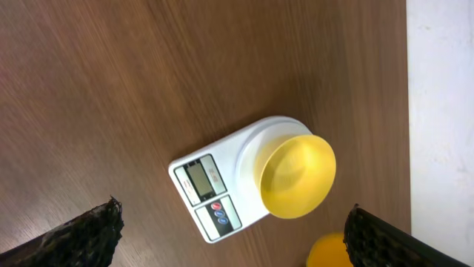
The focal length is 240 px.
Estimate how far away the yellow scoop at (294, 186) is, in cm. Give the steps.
Actual span ≈ 11.4 cm
Opposite edges: (294, 136), (294, 217)
Apparent span = 217 - 136 = 81 px
Distance from the camera = focal length · actual span / apparent span = 240 · 11.4 / 81 = 33.8 cm
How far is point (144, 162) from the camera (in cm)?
32.1
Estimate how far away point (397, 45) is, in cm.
44.2
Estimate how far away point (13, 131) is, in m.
0.259
